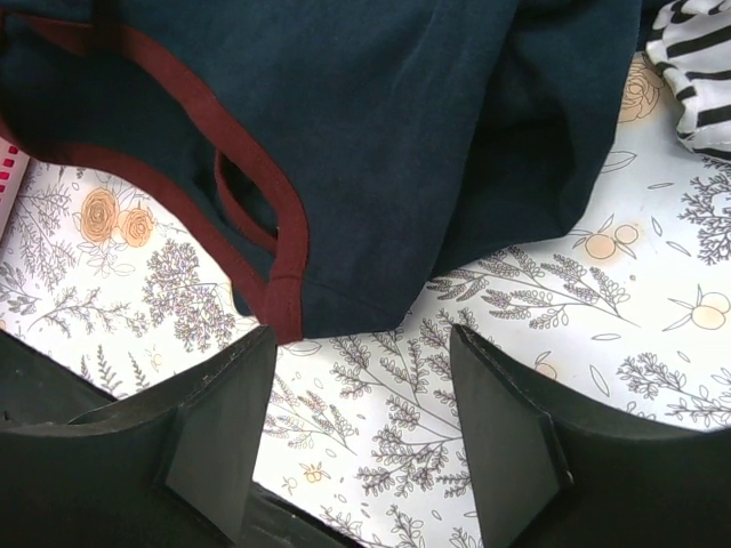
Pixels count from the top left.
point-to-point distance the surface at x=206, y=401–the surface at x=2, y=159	35.1 centimeters
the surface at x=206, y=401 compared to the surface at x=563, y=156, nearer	the surface at x=206, y=401
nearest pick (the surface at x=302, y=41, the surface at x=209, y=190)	the surface at x=302, y=41
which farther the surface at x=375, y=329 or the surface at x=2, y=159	the surface at x=2, y=159
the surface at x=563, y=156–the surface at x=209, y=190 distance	18.1 centimeters
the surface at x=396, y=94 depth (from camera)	17.7 centimeters
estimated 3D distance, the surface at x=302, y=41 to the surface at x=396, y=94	5.0 centimeters
